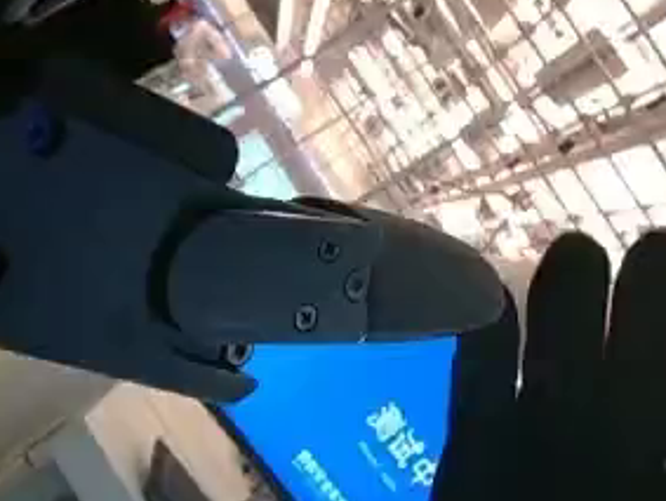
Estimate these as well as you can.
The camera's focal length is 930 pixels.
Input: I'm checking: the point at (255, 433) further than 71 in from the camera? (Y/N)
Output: N
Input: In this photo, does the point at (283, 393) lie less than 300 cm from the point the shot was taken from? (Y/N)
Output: Y
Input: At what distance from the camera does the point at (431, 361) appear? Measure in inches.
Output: 47.1 in
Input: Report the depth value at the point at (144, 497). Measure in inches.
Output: 43.1 in
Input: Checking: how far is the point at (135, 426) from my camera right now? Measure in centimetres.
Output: 120.9 cm
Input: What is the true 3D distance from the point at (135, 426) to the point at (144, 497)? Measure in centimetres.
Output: 13.3 cm
